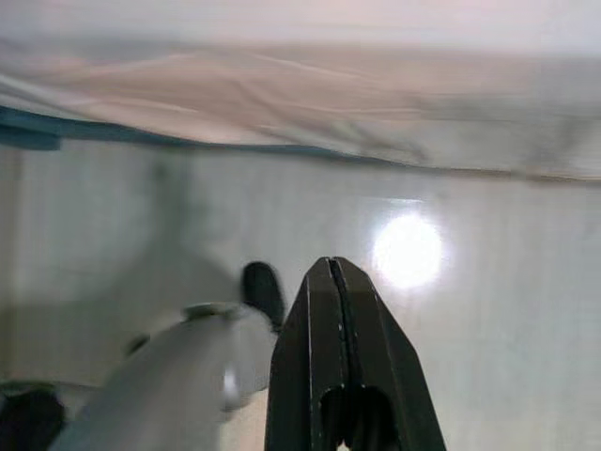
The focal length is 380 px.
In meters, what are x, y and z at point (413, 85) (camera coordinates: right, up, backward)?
(0.077, 0.093, -0.258)

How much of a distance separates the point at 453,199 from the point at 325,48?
48.8 centimetres

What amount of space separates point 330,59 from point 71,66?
18.1 cm

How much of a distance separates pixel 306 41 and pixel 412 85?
0.079 metres

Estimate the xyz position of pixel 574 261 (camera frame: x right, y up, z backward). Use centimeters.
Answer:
(46.1, -6.7, -63.9)

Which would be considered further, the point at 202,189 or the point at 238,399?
the point at 202,189

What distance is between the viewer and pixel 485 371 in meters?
0.652

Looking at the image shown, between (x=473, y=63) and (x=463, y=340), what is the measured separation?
0.544m

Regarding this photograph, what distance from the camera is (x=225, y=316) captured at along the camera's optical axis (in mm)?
335

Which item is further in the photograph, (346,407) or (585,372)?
(585,372)

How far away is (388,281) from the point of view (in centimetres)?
66.5

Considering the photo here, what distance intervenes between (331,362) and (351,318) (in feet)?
0.038

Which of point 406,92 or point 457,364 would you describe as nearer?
point 406,92

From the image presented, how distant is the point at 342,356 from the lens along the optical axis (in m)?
0.069

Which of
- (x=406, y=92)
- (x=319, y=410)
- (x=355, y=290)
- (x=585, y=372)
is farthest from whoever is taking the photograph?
(x=585, y=372)

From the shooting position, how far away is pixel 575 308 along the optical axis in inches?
25.26

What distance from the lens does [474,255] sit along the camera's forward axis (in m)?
0.652

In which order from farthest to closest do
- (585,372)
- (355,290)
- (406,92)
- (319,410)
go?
(585,372) > (406,92) > (355,290) > (319,410)

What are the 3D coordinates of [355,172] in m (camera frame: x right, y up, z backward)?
(0.095, 0.086, -0.664)

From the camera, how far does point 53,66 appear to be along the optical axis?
26.7cm

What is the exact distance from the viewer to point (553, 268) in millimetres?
644

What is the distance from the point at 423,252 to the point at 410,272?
0.041 meters

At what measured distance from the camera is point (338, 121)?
299mm
